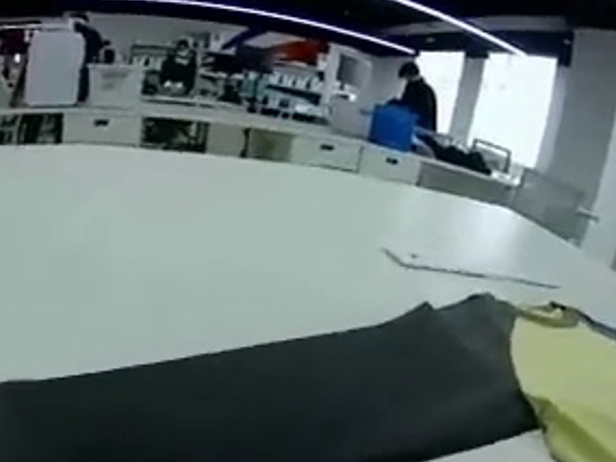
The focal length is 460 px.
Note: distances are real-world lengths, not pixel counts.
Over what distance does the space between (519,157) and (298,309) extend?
561.5 cm

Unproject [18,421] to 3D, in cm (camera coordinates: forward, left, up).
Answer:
(16.2, 12.9, -8.1)

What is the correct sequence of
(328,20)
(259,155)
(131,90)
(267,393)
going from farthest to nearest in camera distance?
1. (328,20)
2. (259,155)
3. (131,90)
4. (267,393)

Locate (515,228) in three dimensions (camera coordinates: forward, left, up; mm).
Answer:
(992, -482, 25)

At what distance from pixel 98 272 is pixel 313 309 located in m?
0.172

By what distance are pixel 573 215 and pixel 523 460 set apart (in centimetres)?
295.6

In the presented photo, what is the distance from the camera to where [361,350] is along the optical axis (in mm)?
298

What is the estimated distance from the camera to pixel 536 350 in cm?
36.1

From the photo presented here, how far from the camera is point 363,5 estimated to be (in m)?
6.188

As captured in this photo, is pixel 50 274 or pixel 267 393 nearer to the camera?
pixel 267 393

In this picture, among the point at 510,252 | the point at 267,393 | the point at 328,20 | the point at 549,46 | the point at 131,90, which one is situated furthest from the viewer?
the point at 328,20

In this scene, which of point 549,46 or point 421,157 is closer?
point 421,157

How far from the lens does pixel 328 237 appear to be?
21.61 inches

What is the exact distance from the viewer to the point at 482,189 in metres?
3.045

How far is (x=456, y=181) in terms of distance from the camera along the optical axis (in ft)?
9.916

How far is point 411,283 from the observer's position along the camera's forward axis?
45.8cm

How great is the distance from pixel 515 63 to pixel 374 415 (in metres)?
6.320

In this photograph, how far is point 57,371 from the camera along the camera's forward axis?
20.6 cm

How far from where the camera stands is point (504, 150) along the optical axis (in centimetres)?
456.3

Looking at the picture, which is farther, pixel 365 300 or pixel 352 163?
pixel 352 163

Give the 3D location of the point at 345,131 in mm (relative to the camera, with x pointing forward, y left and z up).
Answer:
(3039, -264, 676)

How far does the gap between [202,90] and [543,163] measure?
4236 mm

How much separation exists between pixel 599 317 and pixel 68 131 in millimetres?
2181
